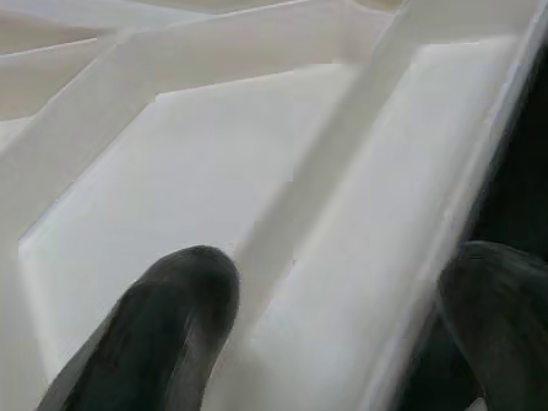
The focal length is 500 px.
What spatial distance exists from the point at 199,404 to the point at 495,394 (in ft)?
0.161

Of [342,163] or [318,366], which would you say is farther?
[342,163]

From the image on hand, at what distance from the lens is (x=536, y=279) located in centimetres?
7.2

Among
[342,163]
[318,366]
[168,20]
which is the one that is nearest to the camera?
[318,366]

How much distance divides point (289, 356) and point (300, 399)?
0.47 inches

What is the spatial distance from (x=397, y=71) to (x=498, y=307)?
0.124 meters

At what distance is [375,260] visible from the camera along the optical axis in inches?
5.10

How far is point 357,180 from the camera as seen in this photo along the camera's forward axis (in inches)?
6.06

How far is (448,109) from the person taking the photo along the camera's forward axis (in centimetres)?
15.8

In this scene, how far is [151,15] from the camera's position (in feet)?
0.793

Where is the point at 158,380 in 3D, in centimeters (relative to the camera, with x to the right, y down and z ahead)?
(-1.5, 2.2, 6.2)

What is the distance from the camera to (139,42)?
0.680ft

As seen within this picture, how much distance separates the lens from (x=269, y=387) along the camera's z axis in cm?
11.5

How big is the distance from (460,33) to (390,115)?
0.045m

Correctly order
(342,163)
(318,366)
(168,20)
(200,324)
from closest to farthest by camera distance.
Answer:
(200,324) < (318,366) < (342,163) < (168,20)

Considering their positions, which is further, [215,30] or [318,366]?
[215,30]

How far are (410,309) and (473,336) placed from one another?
0.027 m

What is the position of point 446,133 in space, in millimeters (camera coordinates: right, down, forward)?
(53, -22, 151)

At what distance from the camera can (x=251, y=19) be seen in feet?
0.654

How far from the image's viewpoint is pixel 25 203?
17.6 cm

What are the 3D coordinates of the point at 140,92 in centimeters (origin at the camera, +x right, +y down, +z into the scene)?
(-5.4, -4.6, 20.9)

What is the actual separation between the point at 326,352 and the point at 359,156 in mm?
70
